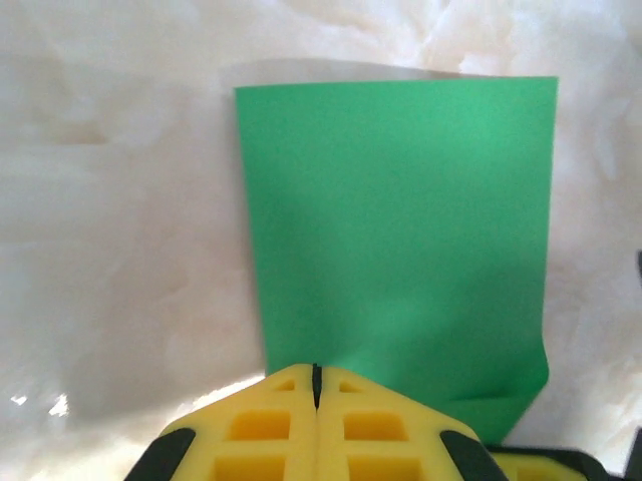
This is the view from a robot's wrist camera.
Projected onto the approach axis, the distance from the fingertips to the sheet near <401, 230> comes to 2.8 cm.
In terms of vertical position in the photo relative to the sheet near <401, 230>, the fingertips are further down.
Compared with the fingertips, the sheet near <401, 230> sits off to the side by 2.2 cm to the right.
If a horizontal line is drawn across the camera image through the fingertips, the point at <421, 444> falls below it.
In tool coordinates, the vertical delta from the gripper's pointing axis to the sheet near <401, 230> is 2.8 cm up.
